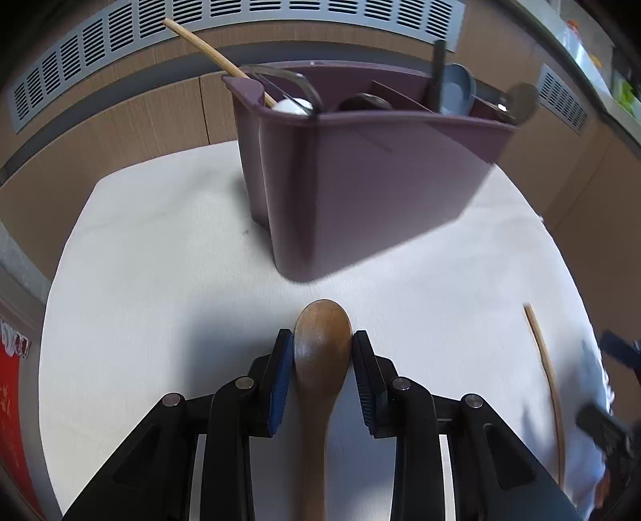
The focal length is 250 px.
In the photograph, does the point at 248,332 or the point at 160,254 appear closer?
the point at 248,332

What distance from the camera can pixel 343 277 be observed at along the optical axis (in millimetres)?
154

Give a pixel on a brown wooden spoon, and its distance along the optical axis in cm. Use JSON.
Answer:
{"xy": [322, 360], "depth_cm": 11.3}

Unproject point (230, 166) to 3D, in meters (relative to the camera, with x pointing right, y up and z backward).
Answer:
(-0.088, 0.101, -0.212)

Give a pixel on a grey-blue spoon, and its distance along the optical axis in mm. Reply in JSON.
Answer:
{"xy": [457, 92], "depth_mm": 138}

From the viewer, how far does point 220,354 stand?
12.0 centimetres

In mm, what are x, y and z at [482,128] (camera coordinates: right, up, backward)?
(86, 76, -94)

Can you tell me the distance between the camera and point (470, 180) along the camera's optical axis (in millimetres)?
143

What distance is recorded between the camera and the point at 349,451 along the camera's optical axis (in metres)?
0.098

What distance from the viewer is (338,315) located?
4.92 inches

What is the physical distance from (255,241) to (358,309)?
0.269 ft

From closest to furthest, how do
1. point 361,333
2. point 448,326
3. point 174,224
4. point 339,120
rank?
point 339,120 → point 361,333 → point 448,326 → point 174,224

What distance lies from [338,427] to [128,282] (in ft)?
0.541

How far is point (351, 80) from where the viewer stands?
0.392 feet

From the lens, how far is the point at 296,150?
0.228ft

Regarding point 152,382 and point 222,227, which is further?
point 222,227

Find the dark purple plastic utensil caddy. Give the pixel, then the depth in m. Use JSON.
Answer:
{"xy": [360, 184], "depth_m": 0.093}

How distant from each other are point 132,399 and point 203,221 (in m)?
0.136

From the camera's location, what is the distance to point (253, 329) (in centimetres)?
13.0

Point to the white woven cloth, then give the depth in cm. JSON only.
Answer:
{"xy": [160, 249], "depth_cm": 15.3}

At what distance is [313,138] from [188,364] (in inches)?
4.92
